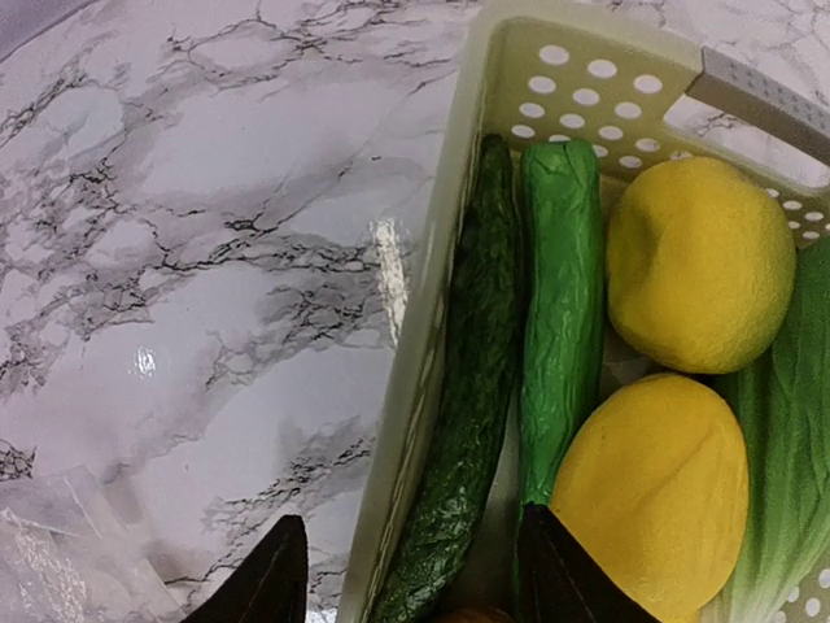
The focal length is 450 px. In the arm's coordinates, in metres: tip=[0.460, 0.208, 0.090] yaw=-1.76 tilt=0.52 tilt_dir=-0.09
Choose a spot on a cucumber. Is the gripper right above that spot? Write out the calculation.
Cucumber: at (560, 171)
Going straight down, the gripper lands at: (415, 472)
Gap right in the picture ≈ 0.050 m
Gap up in the picture ≈ 0.100 m
Picture right, in the arm's axes = (cos(yaw), sin(yaw)) = (cos(-1.76), sin(-1.76)) = (-0.188, -0.982)
Picture up, in the arm's axes = (-sin(yaw), cos(yaw)) = (0.982, -0.188)
Move = gap right * picture right + gap up * picture up = 0.050 * (-0.188, -0.982) + 0.100 * (0.982, -0.188) = (0.089, -0.068) m
Goal = tip + move = (0.460, 0.208) + (0.089, -0.068) = (0.549, 0.140) m
Length of the move = sqrt(0.089^2 + (-0.068)^2) = 0.112 m
Lined up (within 0.02 m)? 0.112 >= 0.02, so no
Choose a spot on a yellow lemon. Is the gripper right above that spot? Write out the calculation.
Yellow lemon: at (702, 247)
Going straight down, the gripper lands at: (415, 472)
Gap right in the picture ≈ 0.085 m
Gap up in the picture ≈ 0.069 m
Picture right, in the arm's axes = (cos(yaw), sin(yaw)) = (cos(-1.76), sin(-1.76)) = (-0.188, -0.982)
Picture up, in the arm's axes = (-sin(yaw), cos(yaw)) = (0.982, -0.188)
Move = gap right * picture right + gap up * picture up = 0.085 * (-0.188, -0.982) + 0.069 * (0.982, -0.188) = (0.052, -0.096) m
Goal = tip + move = (0.460, 0.208) + (0.052, -0.096) = (0.512, 0.112) m
Length of the move = sqrt(0.052^2 + (-0.096)^2) = 0.109 m
Lined up (within 0.02 m)? 0.109 >= 0.02, so no
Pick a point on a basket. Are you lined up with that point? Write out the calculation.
Basket: at (592, 59)
Going straight down, the gripper lands at: (415, 472)
Gap right in the picture ≈ 0.053 m
Gap up in the picture ≈ 0.122 m
Picture right, in the arm's axes = (cos(yaw), sin(yaw)) = (cos(-1.76), sin(-1.76)) = (-0.188, -0.982)
Picture up, in the arm's axes = (-sin(yaw), cos(yaw)) = (0.982, -0.188)
Move = gap right * picture right + gap up * picture up = 0.053 * (-0.188, -0.982) + 0.122 * (0.982, -0.188) = (0.110, -0.075) m
Goal = tip + move = (0.460, 0.208) + (0.110, -0.075) = (0.570, 0.133) m
Length of the move = sqrt(0.110^2 + (-0.075)^2) = 0.133 m
Lined up (within 0.02 m)? 0.133 >= 0.02, so no
